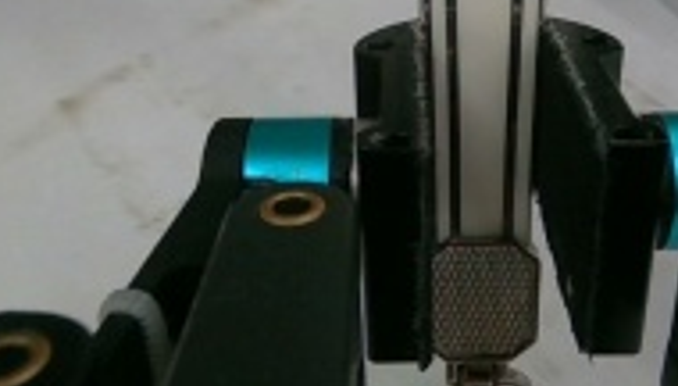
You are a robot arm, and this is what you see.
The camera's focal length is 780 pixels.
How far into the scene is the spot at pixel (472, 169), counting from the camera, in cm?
It's 10.7 cm away.
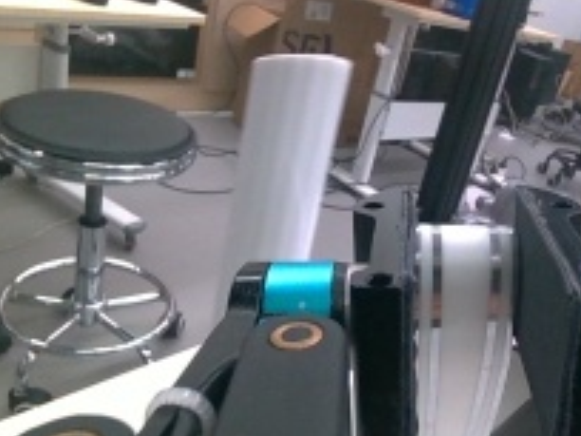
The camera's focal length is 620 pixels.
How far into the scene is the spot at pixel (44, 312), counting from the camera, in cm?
It's 140.6 cm away.
